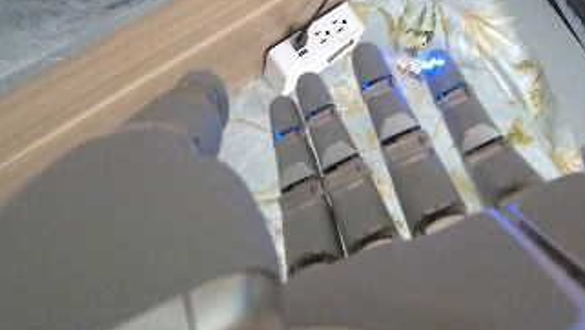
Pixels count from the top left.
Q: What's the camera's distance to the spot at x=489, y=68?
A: About 63 cm.
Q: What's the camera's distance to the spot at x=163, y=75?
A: About 42 cm.
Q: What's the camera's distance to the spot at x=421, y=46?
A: About 64 cm.
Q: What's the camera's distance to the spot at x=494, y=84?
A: About 63 cm.
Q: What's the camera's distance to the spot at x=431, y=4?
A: About 63 cm.
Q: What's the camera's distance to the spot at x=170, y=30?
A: About 36 cm.
